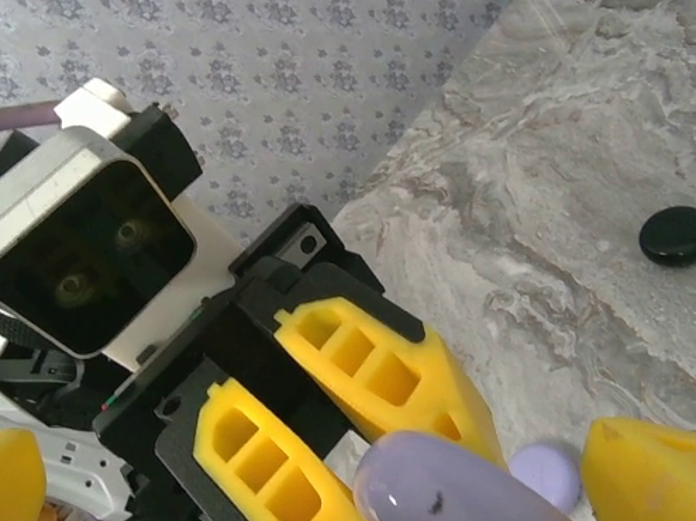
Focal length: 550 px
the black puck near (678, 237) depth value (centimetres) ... 40
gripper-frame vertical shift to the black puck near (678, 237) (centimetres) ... down by 10
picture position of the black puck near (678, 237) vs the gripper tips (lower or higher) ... higher
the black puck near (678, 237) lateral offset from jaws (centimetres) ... right by 27
